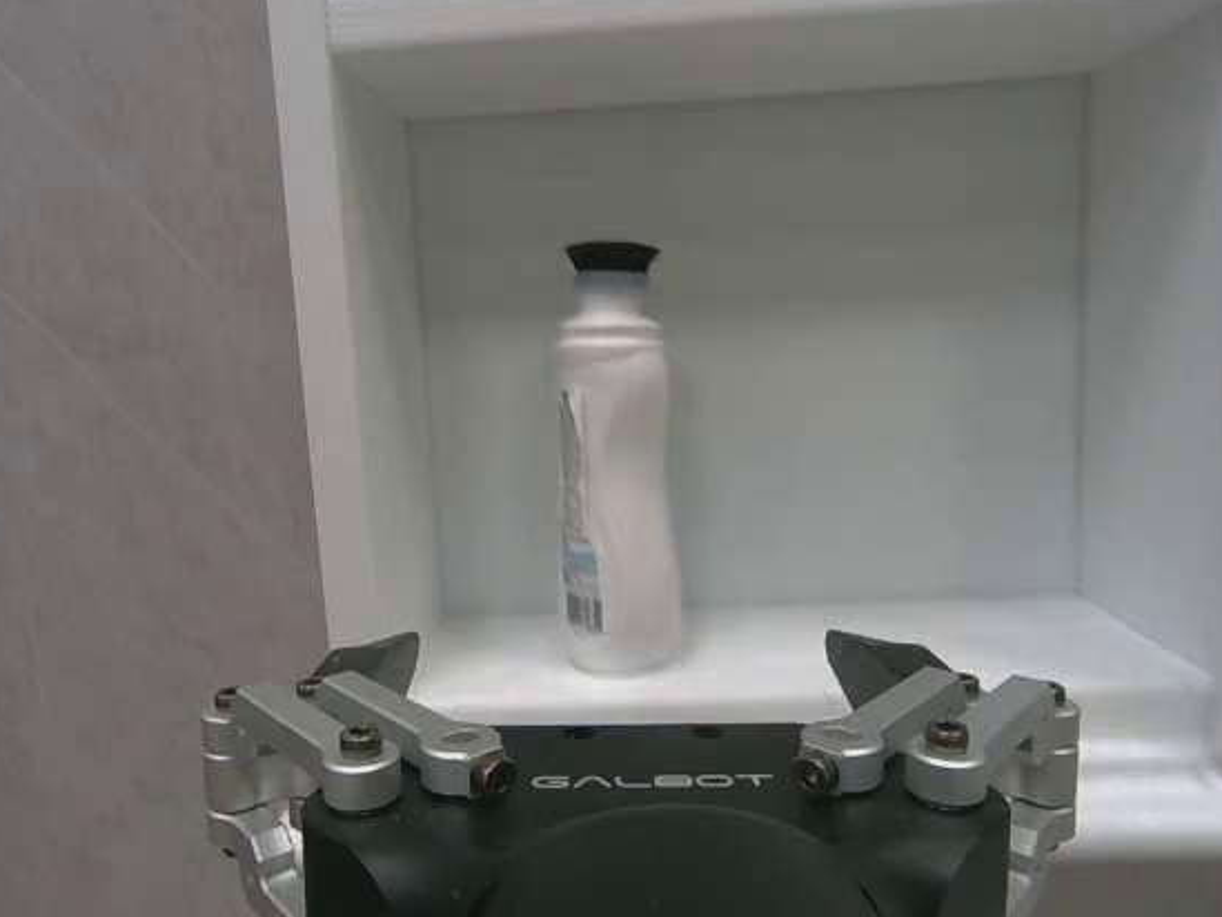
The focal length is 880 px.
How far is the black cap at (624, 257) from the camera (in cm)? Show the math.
Actual span ≈ 2.9 cm
Endpoints: (570, 257), (655, 257)
Span in the image = 655 - 570 = 85 px
Distance from the camera = focal length * actual span / span in the image = 880 * 2.9 / 85 = 30.0 cm
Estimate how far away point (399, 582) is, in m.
0.311
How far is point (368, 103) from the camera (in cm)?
29.8
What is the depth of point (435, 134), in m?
0.351
